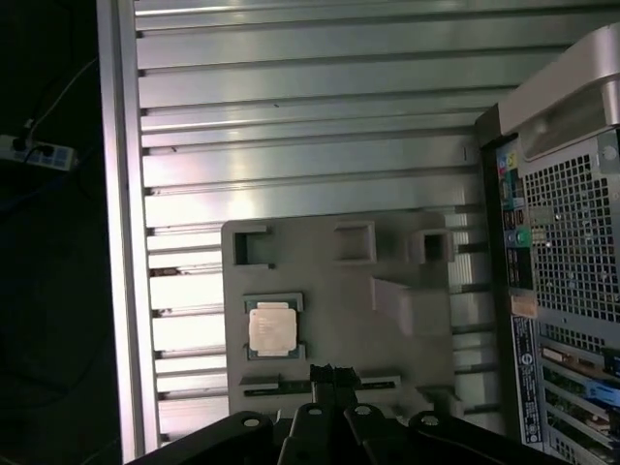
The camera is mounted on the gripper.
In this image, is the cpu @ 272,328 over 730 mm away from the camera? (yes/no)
no
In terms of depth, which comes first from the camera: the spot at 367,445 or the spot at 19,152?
Of the two, the spot at 367,445 and the spot at 19,152, the one nearest the camera is the spot at 367,445.
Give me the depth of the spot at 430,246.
The spot at 430,246 is at a depth of 359 mm.
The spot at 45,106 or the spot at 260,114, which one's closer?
Checking the spot at 260,114 against the spot at 45,106, the one with less depth is the spot at 260,114.
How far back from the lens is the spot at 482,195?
The distance between the lens and the spot at 482,195 is 370 mm.
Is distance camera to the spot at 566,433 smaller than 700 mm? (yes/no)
yes
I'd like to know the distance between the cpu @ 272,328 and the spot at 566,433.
A straight line from the cpu @ 272,328 to the spot at 566,433 would be 266 mm long.
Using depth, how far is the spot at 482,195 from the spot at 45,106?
Taking depth into account, the spot at 482,195 and the spot at 45,106 are 1342 mm apart.
